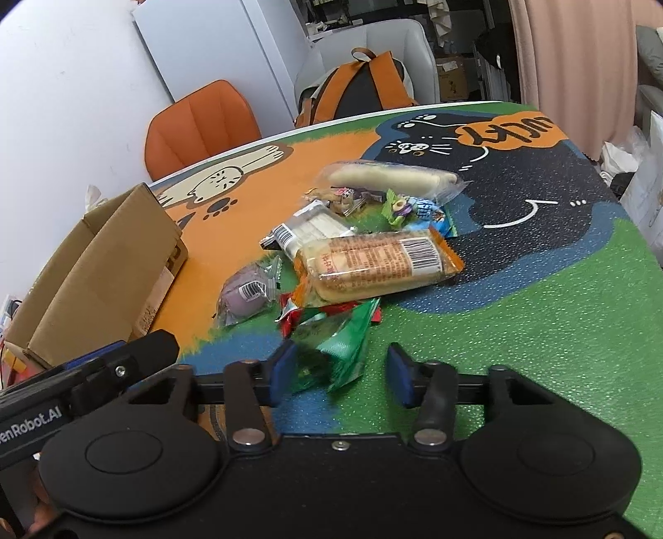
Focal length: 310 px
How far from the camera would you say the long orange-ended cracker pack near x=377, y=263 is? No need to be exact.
18 centimeters
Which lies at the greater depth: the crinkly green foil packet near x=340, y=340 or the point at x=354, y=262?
The point at x=354, y=262
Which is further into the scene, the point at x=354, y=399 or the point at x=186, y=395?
The point at x=354, y=399
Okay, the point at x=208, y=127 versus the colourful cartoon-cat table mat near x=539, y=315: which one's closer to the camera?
The colourful cartoon-cat table mat near x=539, y=315
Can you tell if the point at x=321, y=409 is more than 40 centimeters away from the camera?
No
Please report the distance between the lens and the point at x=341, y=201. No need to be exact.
28 centimeters
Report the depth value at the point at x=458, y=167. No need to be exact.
29 centimeters
